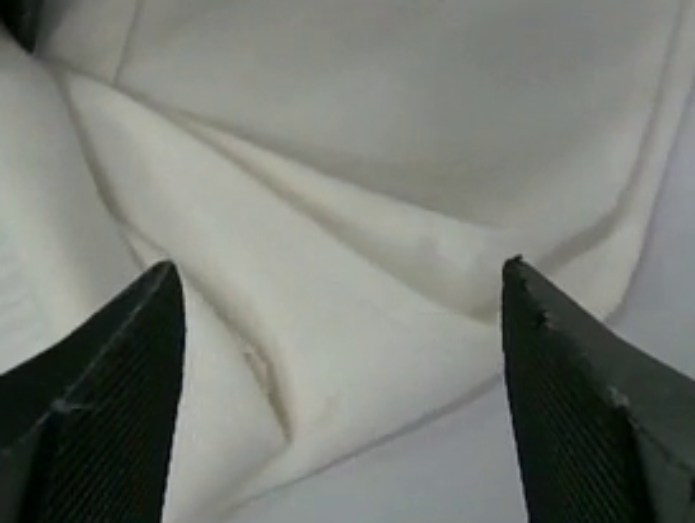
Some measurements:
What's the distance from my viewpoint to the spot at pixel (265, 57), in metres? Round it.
about 0.27 metres

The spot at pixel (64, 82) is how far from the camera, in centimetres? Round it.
about 27 centimetres

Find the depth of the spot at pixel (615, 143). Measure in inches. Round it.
about 10 inches

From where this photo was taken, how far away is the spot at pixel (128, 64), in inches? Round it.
about 11 inches

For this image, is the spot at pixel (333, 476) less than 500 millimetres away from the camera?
yep

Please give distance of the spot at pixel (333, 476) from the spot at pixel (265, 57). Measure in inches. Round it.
about 5 inches

